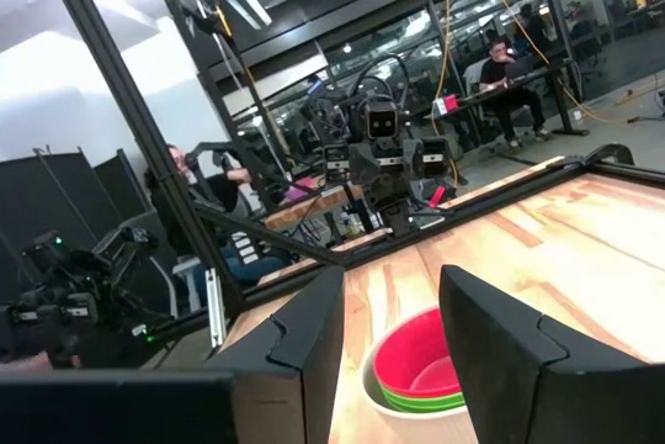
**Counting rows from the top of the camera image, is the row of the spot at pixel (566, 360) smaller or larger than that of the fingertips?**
Larger

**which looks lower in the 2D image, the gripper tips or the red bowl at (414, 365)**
The red bowl at (414, 365)

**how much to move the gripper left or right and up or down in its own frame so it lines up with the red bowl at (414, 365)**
3.3 cm to the right and 17.7 cm down

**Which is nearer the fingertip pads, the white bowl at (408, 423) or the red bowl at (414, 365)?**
The white bowl

